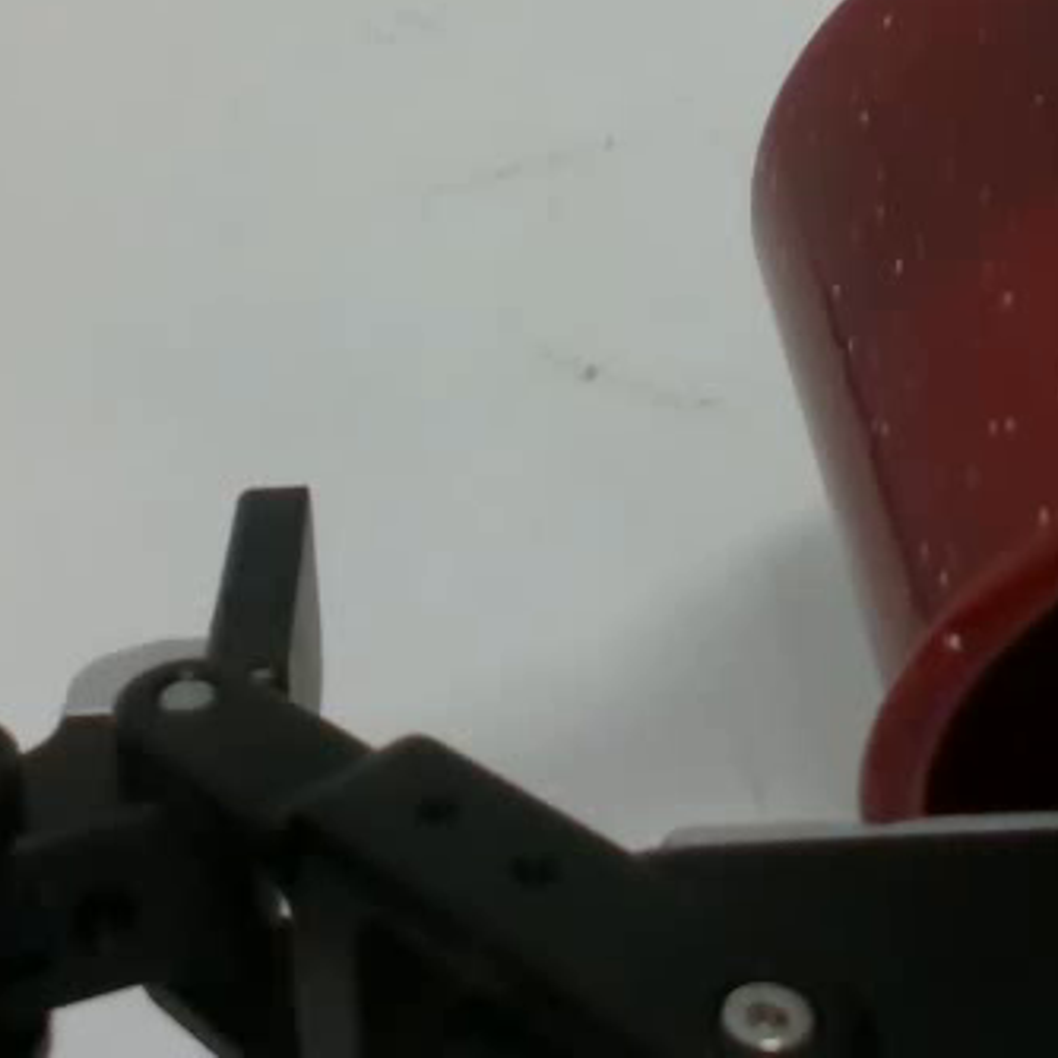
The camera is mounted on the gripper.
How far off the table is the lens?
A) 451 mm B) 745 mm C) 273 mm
C) 273 mm
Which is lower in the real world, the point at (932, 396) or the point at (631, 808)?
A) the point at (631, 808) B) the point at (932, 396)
A) the point at (631, 808)
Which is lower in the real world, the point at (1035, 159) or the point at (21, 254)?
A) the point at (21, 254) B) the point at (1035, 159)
A) the point at (21, 254)
